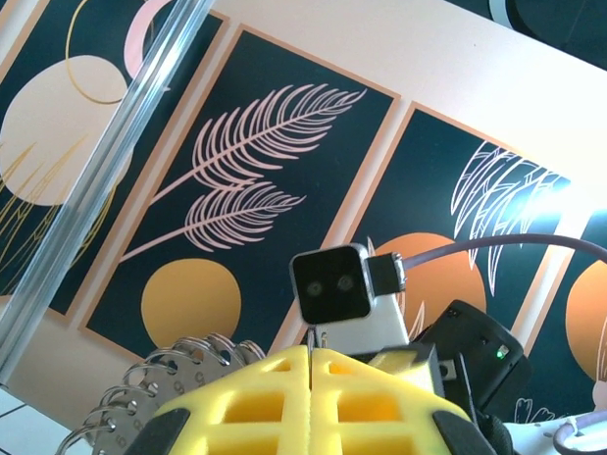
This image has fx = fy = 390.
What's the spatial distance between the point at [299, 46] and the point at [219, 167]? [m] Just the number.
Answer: 0.267
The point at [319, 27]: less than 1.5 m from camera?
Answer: Yes
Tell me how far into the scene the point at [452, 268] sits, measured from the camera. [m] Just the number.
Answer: 0.667
